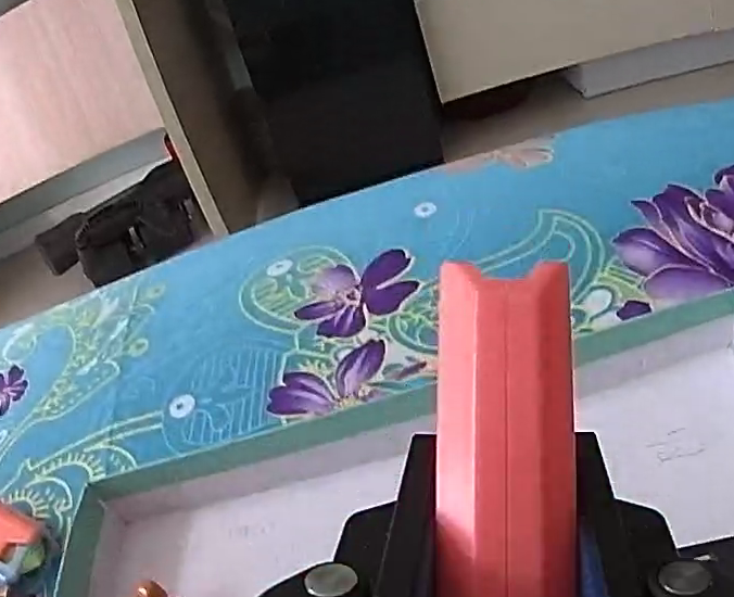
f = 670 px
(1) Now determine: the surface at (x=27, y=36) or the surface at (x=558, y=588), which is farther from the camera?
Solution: the surface at (x=27, y=36)
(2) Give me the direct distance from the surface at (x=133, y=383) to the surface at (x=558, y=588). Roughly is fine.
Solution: about 0.32 m
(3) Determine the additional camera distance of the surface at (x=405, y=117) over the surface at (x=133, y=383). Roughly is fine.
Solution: about 0.94 m
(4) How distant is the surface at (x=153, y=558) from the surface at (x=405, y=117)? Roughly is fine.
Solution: about 1.15 m
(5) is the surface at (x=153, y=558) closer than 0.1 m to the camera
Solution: no
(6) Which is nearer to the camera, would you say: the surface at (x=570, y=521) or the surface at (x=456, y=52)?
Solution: the surface at (x=570, y=521)
